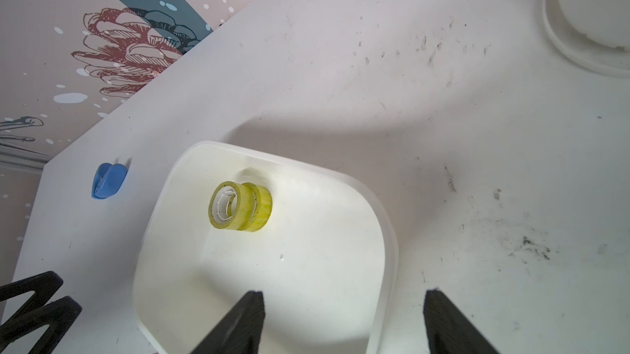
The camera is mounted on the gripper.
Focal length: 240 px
If horizontal pixel positions are counted from the image's right edge, is the tape roll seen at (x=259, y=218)'s value larger or smaller than the gripper's?
larger
When listing objects in order starting from the image's right edge, does the tape roll come after or before the gripper?
after
